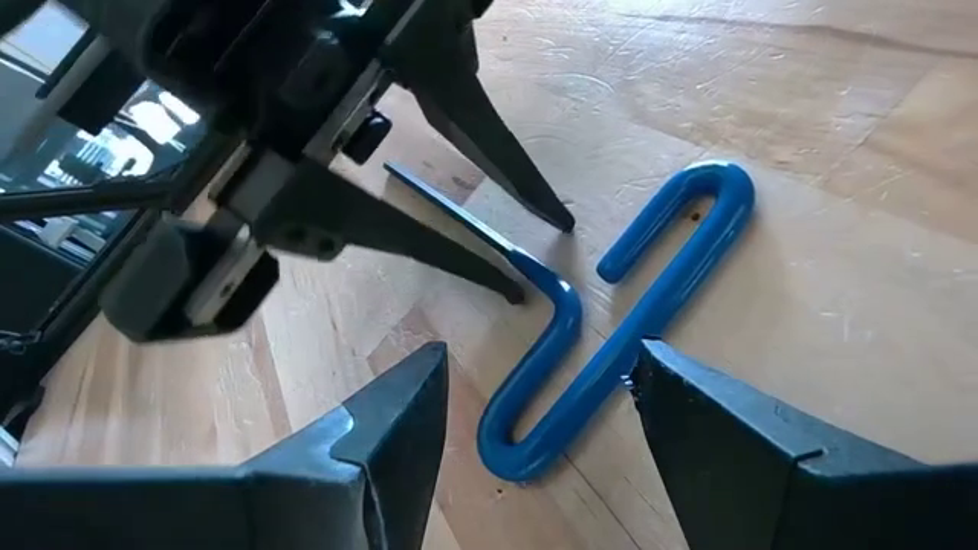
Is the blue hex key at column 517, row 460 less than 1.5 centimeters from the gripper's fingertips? No
